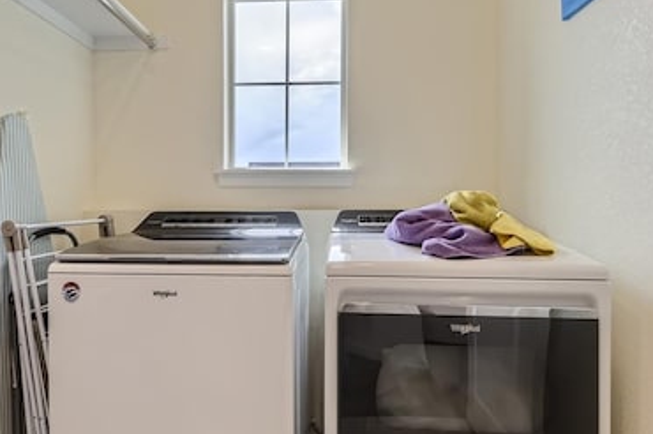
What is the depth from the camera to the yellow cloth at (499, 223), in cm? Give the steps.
Opposite edges: (450, 192), (548, 254)
Physical span parallel to the image plane ≈ 32.4 cm
Span in the image = √((548 - 450)² + (254 - 192)²) = 116 px
Focal length ≈ 510 px
Distance from the camera = focal length · physical span / span in the image = 510 · 32.4 / 116 = 142.4 cm
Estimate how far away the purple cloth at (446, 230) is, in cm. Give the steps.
Opposite edges: (400, 211), (508, 254)
Physical span parallel to the image plane ≈ 32.2 cm
Span in the image = √((508 - 400)² + (254 - 211)²) = 116 px
Distance from the camera = focal length · physical span / span in the image = 510 · 32.2 / 116 = 141.6 cm
